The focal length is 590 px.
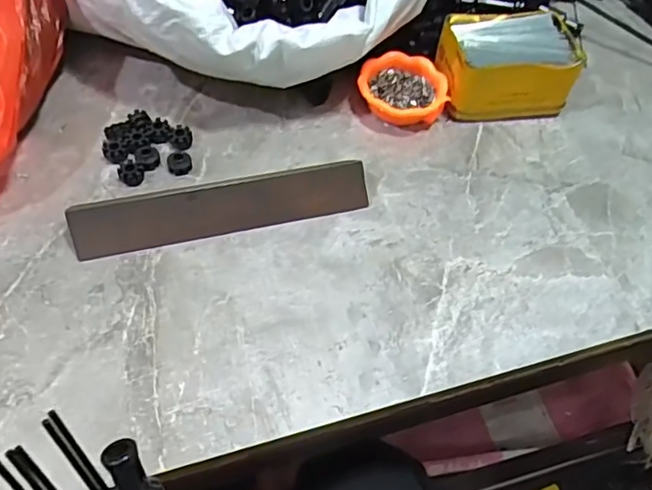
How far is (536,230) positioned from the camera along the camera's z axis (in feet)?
1.562

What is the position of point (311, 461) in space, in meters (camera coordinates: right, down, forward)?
(-0.014, 0.200, 0.547)

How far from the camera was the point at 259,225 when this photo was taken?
448 mm

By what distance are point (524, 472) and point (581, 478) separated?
10.3cm

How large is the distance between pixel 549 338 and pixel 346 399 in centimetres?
15.2

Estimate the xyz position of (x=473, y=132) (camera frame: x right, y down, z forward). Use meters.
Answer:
(0.134, -0.102, 0.537)

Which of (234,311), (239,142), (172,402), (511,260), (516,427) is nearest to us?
(172,402)

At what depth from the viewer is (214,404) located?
1.203 ft

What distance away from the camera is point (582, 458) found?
1.103m

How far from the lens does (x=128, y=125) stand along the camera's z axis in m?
0.484

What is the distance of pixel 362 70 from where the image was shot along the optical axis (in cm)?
53.2

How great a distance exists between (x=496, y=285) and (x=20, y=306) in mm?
333

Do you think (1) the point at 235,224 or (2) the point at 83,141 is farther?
(2) the point at 83,141

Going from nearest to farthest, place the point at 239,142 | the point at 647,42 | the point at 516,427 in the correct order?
1. the point at 239,142
2. the point at 647,42
3. the point at 516,427

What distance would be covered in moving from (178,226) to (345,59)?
0.640ft

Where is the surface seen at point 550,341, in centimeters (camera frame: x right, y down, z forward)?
(15.7, 6.7, 41.2)

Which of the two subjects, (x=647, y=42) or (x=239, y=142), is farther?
(x=647, y=42)

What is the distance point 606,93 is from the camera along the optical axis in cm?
59.5

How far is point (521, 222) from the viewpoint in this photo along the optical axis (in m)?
0.479

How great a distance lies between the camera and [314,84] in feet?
1.725

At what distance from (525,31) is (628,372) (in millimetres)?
939

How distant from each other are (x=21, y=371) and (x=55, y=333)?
30 mm

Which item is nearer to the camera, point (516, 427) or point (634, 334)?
point (634, 334)
